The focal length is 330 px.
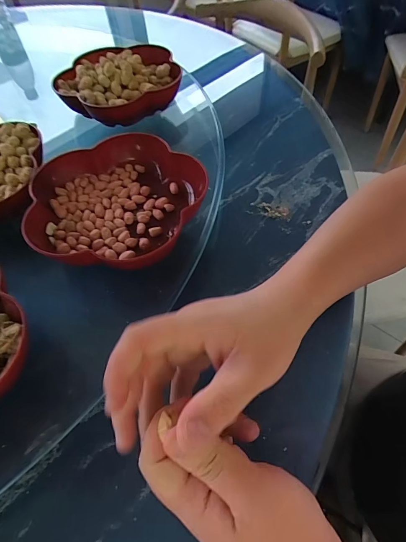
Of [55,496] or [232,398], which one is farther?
[55,496]

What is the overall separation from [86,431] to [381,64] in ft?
5.94

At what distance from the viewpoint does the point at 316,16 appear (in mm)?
1426

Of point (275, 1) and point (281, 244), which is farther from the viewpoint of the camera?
point (275, 1)

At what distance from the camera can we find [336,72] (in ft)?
4.84

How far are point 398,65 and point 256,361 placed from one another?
1724mm

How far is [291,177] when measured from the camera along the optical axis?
44.5 centimetres

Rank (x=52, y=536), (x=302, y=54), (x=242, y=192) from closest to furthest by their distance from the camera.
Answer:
(x=52, y=536)
(x=242, y=192)
(x=302, y=54)

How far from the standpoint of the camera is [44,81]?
35.16 inches

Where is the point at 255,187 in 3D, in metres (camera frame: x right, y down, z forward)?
(0.069, -0.109, 0.436)

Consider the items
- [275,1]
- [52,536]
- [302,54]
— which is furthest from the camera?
[302,54]

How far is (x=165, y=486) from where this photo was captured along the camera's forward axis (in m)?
0.19

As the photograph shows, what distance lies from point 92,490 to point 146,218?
0.24 meters

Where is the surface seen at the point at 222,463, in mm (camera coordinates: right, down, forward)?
(10, 105, 181)

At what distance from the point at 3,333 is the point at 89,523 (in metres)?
0.16

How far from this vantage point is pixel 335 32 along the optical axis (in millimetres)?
1432

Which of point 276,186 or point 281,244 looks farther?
point 276,186

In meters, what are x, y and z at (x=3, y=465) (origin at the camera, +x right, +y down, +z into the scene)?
(-0.157, 0.153, 0.262)

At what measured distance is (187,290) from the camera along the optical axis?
0.35 metres

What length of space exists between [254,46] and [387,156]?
79.9 cm

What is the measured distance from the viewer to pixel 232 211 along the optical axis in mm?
415

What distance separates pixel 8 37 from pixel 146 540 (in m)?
1.04

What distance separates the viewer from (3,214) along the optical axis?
0.35 meters
